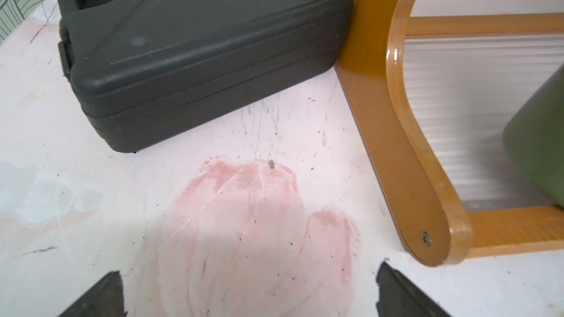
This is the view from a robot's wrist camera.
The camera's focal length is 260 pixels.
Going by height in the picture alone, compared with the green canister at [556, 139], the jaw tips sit lower.
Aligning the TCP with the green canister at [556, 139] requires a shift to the right.
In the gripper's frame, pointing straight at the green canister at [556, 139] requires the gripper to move up.
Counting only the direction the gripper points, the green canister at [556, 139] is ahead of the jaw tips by 5 centimeters.
